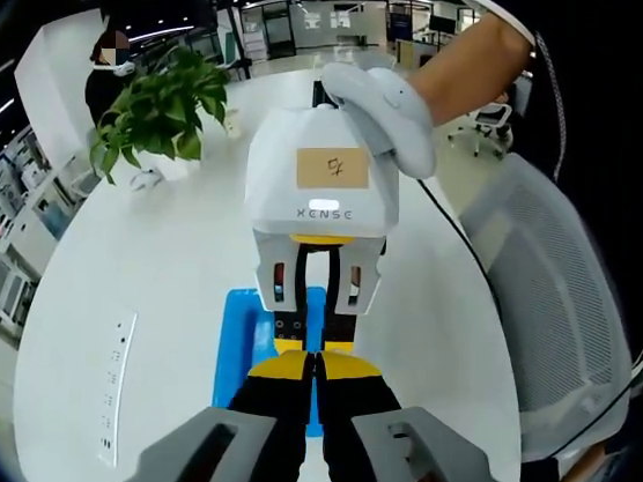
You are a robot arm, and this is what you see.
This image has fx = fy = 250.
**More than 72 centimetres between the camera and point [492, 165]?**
Yes

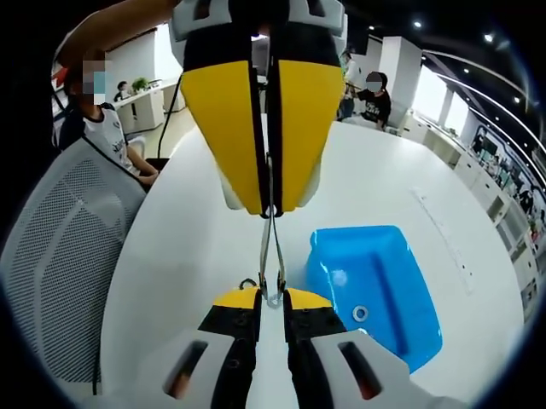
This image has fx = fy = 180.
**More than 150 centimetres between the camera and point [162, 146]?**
Yes

